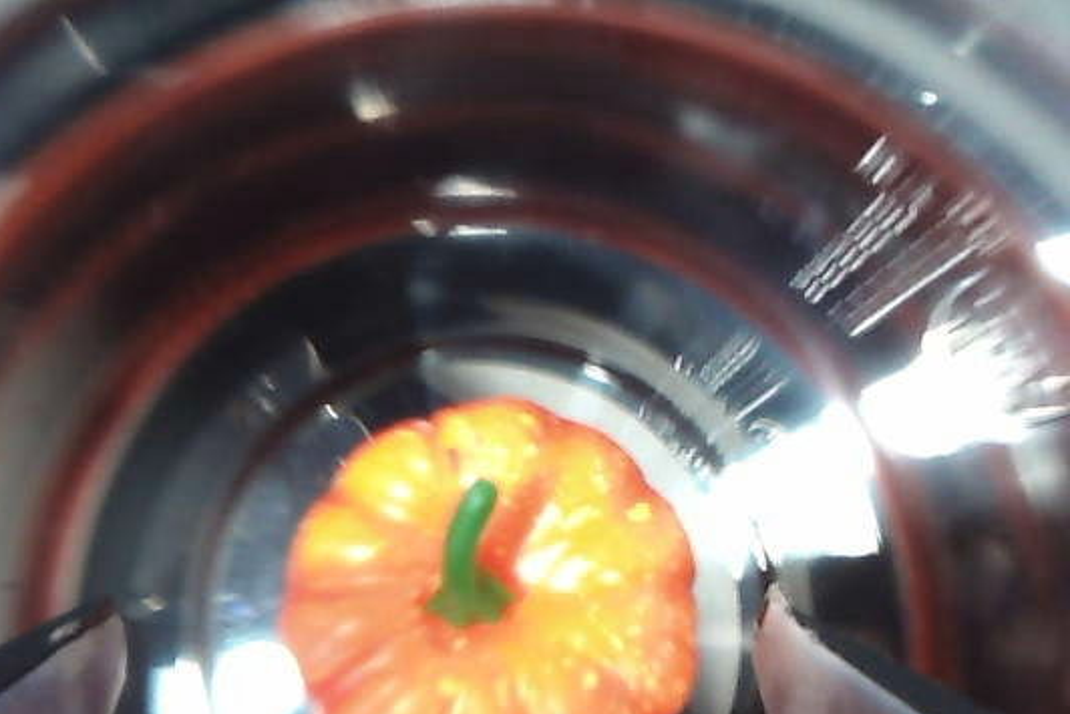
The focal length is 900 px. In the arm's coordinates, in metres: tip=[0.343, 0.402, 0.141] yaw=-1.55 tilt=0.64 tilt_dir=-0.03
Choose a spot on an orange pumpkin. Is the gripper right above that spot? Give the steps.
Orange pumpkin: pixel (487, 618)
Going straight down, the gripper lands at: (438, 625)
Gap right in the picture ≈ 0.007 m
Gap up in the picture ≈ 0.002 m
Picture right, in the arm's axes = (cos(yaw), sin(yaw)) = (cos(-1.55), sin(-1.55)) = (0.021, -1.000)
Picture up, in the arm's axes = (-sin(yaw), cos(yaw)) = (1.000, 0.021)
Move = gap right × picture right + gap up × picture up = 0.007 × (0.021, -1.000) + 0.002 × (1.000, 0.021) = (0.002, -0.007) m
Target = tip + move = (0.343, 0.402) + (0.002, -0.007) = (0.345, 0.395) m
Length of the move = √(0.002² + (-0.007)²) = 0.007 m
Lined up (within 0.02 m)? 0.007 < 0.02, so yes
